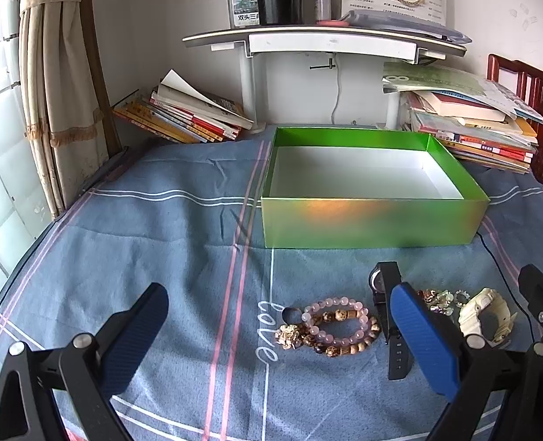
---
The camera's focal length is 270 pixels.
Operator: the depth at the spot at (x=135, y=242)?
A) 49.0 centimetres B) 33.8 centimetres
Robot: B)
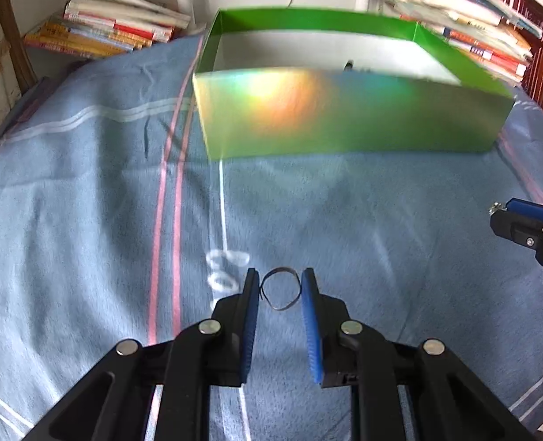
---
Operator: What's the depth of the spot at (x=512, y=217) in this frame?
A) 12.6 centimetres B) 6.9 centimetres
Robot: A)
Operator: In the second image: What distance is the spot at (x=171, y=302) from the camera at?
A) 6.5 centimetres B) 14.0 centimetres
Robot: B)
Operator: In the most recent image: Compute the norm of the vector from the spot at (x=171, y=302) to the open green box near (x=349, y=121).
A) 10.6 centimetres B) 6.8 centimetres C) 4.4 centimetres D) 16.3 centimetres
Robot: D)
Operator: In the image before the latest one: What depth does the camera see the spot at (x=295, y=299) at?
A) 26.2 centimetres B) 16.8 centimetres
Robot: A)
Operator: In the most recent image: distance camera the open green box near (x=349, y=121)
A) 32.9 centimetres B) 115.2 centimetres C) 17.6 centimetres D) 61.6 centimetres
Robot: C)
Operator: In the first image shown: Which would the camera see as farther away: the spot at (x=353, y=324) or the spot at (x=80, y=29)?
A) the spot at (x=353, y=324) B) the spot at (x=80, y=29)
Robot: B)
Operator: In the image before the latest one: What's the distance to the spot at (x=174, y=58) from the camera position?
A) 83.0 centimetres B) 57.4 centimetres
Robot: B)
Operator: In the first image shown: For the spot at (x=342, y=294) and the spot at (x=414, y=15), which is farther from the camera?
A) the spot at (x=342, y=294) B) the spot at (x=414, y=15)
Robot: B)
